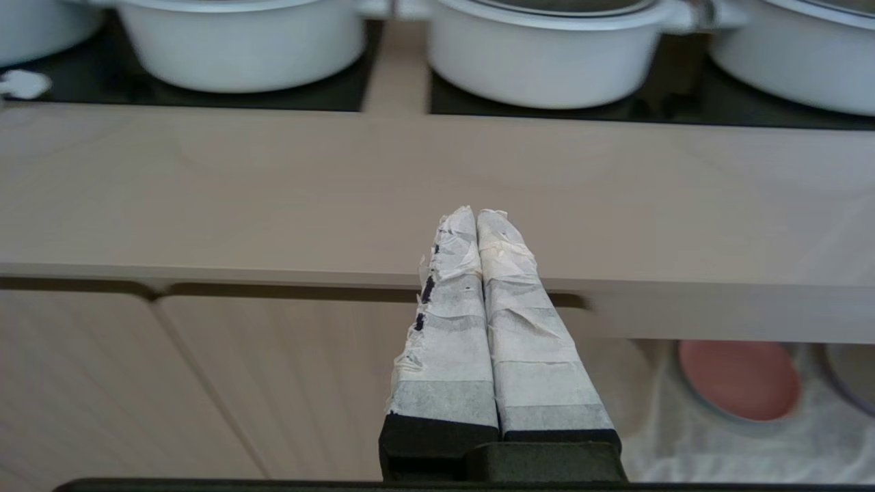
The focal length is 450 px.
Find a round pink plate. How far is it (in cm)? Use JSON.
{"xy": [739, 373], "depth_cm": 78.6}
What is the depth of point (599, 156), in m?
0.509
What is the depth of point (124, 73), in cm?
60.5
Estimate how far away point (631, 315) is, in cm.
40.9
